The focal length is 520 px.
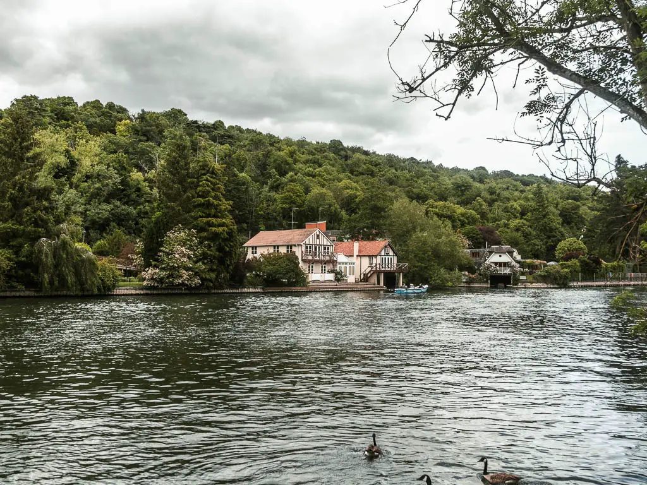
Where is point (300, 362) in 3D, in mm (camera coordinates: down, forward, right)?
(4676, 20141, -901)

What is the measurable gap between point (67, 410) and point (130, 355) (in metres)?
7.91

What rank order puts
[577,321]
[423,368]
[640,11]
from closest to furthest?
[640,11]
[423,368]
[577,321]

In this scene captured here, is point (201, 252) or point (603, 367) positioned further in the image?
point (201, 252)

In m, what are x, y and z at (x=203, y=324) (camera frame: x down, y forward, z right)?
(5.04, 31.78, -7.38)

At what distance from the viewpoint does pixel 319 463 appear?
9.87m

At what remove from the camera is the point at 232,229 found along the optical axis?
6412 centimetres

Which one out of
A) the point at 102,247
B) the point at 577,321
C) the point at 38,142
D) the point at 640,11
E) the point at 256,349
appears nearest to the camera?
the point at 640,11

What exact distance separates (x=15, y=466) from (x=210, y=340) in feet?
52.3

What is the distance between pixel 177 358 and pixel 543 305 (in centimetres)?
4032

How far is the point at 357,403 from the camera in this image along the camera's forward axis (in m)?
14.1

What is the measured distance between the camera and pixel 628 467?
32.6 feet

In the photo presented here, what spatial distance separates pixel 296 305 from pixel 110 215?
4444 cm

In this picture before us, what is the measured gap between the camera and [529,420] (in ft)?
41.9

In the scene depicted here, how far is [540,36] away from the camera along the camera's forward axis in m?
5.30

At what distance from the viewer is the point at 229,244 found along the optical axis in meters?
63.3

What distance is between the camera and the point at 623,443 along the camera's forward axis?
36.8 feet

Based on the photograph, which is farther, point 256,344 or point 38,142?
point 38,142

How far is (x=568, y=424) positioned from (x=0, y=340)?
77.3 feet

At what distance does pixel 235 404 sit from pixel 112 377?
5.47 m

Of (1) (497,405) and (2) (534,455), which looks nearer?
(2) (534,455)

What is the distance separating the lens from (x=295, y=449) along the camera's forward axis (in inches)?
417

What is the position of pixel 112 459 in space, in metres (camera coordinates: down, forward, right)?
(4.22, 10.02, -4.11)
